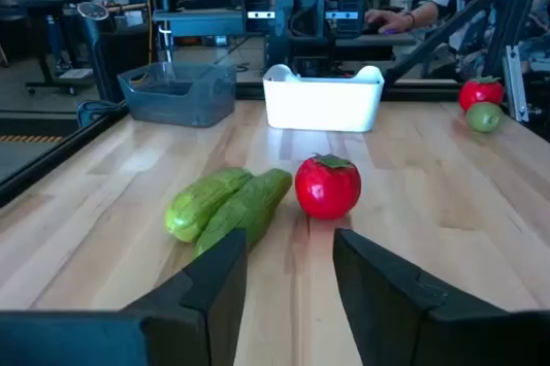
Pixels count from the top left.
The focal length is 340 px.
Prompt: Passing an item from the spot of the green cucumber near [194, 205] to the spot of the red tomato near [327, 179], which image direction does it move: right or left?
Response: right

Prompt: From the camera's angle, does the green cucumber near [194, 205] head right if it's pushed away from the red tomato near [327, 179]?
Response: no

